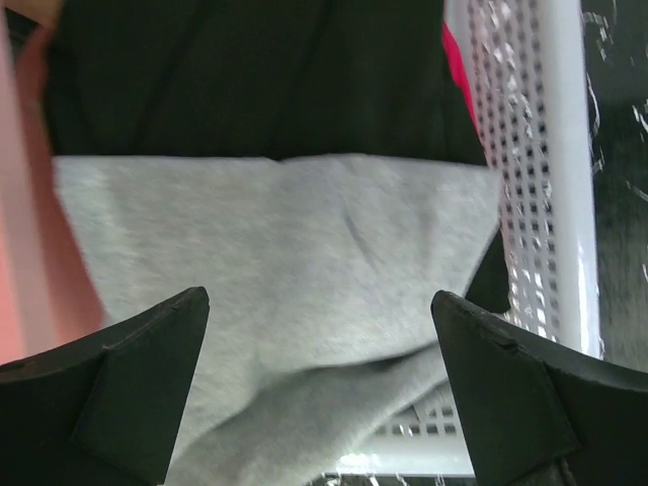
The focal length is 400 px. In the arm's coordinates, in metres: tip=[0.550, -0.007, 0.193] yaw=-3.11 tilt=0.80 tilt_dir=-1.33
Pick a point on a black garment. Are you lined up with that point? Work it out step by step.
Black garment: at (253, 71)
Spot straight below the gripper: (348, 270)
Gap right in the image ≈ -0.048 m
Gap up in the image ≈ 0.103 m
Image right, in the arm's axes = (cos(yaw), sin(yaw)) = (cos(-3.11), sin(-3.11)) = (-1.000, -0.032)
Image up, in the arm's axes = (-sin(yaw), cos(yaw)) = (0.032, -1.000)
Move = gap right × image right + gap up × image up = -0.048 × (-1.000, -0.032) + 0.103 × (0.032, -1.000) = (0.051, -0.101) m
New position = tip + move = (0.550, -0.007) + (0.051, -0.101) = (0.601, -0.108) m
Distance to move = √(0.051² + (-0.101)²) = 0.113 m
Lined up (within 0.02 m)? 0.113 ≥ 0.02, so no
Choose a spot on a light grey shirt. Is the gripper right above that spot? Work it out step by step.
Light grey shirt: at (284, 243)
Spot straight below the gripper: (348, 270)
Gap right in the image ≈ -0.034 m
Gap up in the image ≈ 0.015 m
Image right, in the arm's axes = (cos(yaw), sin(yaw)) = (cos(-3.11), sin(-3.11)) = (-1.000, -0.032)
Image up, in the arm's axes = (-sin(yaw), cos(yaw)) = (0.032, -1.000)
Move = gap right × image right + gap up × image up = -0.034 × (-1.000, -0.032) + 0.015 × (0.032, -1.000) = (0.034, -0.014) m
New position = tip + move = (0.550, -0.007) + (0.034, -0.014) = (0.584, -0.021) m
Distance to move = √(0.034² + (-0.014)²) = 0.037 m
Lined up (within 0.02 m)? 0.037 ≥ 0.02, so no
